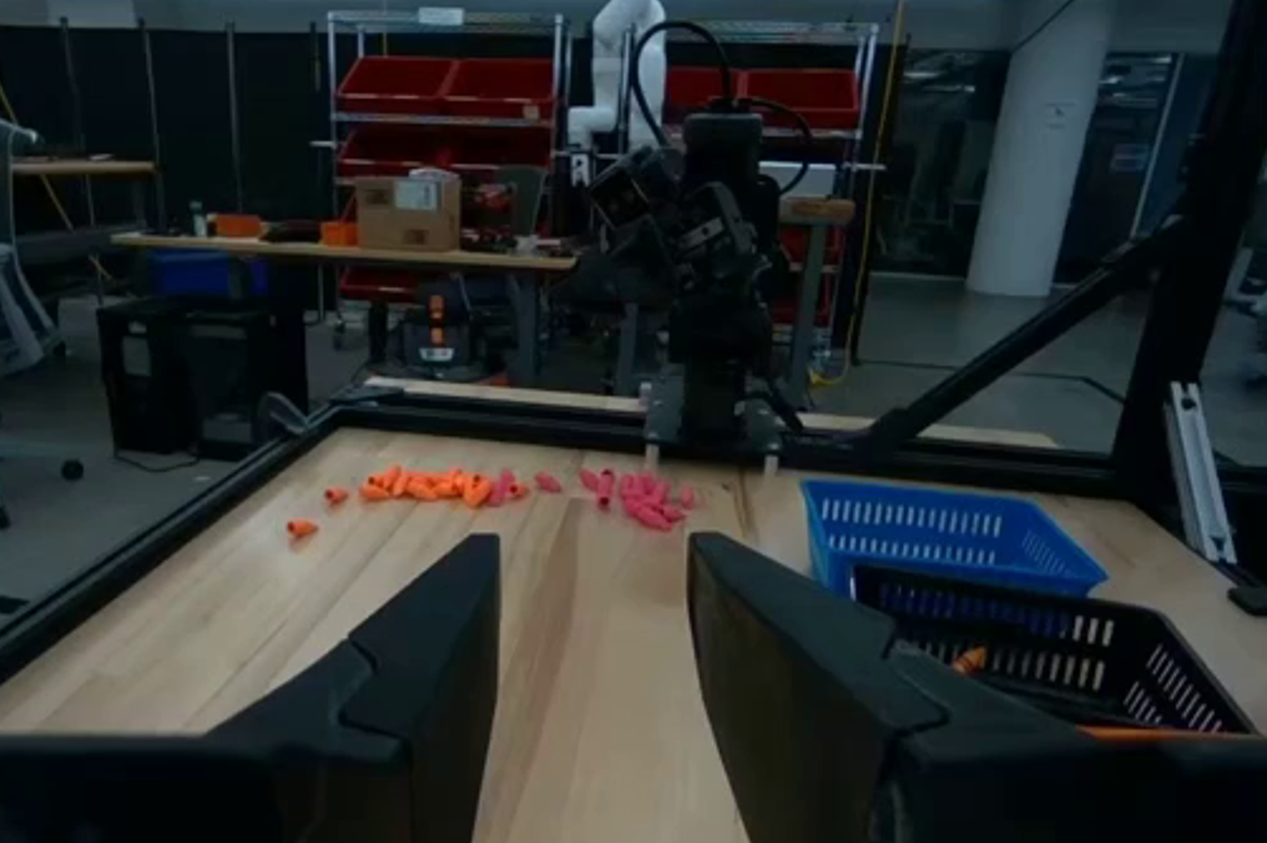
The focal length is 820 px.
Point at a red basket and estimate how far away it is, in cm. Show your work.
Location: (498, 87)
Edge pixels: (448, 87), (551, 91)
Size in the image = √((551 − 448)² + (91 − 87)²) = 103 px
Actual size ≈ 47.2 cm
Depth = focal length × actual size / size in the image = 820 × 47.2 / 103 = 375.8 cm
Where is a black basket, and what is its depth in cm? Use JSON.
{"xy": [1094, 657], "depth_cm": 43.1}
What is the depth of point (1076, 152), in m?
4.785
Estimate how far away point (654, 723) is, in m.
0.404
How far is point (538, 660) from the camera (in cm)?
45.3
